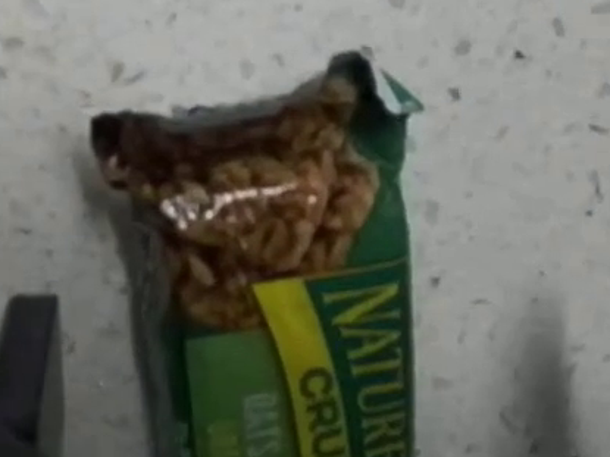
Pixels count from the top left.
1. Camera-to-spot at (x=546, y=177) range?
approximately 7.9 inches
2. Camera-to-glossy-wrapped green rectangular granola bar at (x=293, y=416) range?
approximately 7.0 inches
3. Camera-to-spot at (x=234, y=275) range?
approximately 6.6 inches
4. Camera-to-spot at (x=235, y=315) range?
approximately 6.6 inches
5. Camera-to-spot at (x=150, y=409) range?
approximately 7.6 inches
